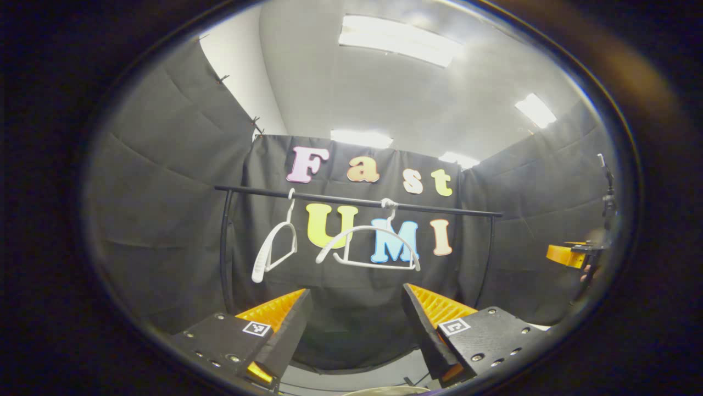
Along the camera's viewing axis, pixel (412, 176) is 1.298 m out.
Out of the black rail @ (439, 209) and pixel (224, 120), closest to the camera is the black rail @ (439, 209).
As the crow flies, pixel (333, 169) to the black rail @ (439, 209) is 0.870 m.
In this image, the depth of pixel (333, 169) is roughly 1.198 m.
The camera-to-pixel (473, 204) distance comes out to 1.112 m.
